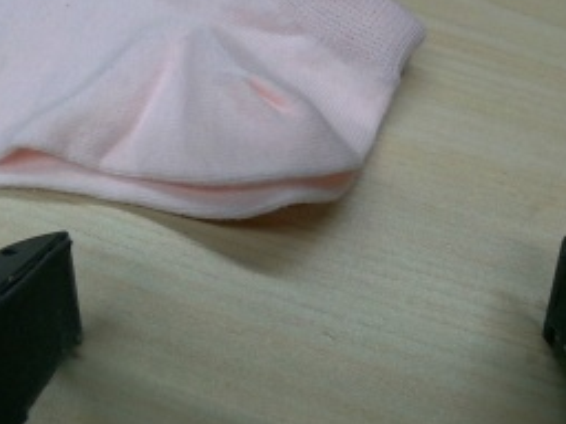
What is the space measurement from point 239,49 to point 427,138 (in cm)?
5.6

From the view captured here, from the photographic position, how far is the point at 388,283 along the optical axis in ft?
0.347

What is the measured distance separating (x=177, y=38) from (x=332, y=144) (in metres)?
0.058

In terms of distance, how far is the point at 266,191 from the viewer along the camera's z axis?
11.0cm

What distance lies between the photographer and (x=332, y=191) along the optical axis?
0.359 feet

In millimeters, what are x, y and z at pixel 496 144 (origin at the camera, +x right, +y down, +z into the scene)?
(54, -17, 124)

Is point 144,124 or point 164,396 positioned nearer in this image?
point 164,396

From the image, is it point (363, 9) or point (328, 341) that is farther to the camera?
point (363, 9)

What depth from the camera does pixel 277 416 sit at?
0.092 metres

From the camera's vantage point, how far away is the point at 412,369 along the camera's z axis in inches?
3.84

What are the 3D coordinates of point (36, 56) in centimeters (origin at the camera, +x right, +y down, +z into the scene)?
(-6.9, -4.3, 13.1)

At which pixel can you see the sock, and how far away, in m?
(131, 78), 0.128 m

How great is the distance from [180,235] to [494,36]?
4.17 inches

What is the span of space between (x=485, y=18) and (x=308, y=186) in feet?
0.268

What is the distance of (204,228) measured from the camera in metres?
0.110

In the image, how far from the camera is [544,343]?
0.101 metres

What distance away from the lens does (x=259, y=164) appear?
0.111 m
